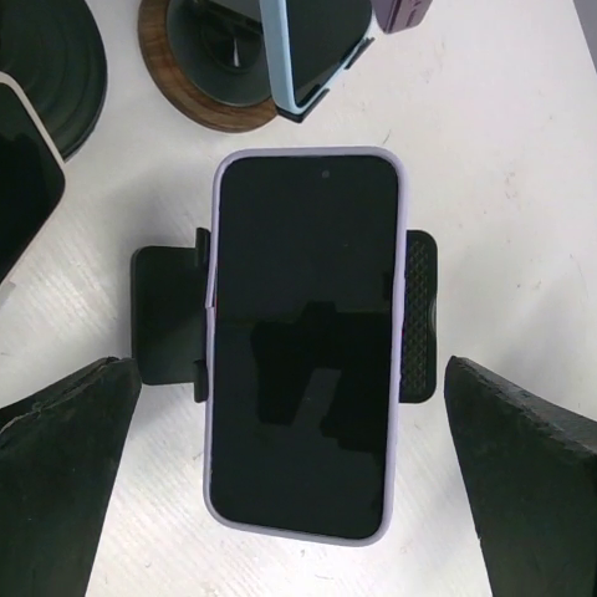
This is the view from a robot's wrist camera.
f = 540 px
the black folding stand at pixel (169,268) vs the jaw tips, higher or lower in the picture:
Higher.
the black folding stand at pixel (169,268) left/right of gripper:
Left.
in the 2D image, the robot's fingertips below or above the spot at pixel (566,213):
Below.
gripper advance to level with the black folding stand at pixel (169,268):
11.0 cm.
